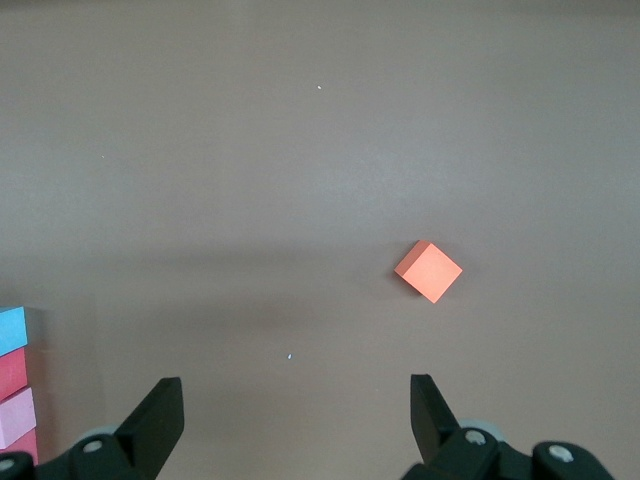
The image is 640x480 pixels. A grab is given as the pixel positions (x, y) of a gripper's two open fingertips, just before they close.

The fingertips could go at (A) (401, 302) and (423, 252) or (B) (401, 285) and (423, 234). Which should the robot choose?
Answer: B

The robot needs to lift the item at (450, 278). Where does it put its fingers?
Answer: [[400, 283], [454, 257]]

